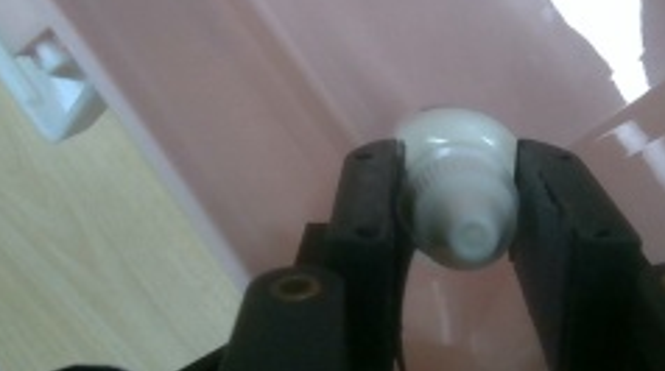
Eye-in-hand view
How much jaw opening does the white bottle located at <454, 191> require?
0.7 inches.
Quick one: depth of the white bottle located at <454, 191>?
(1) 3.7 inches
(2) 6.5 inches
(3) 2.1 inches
1
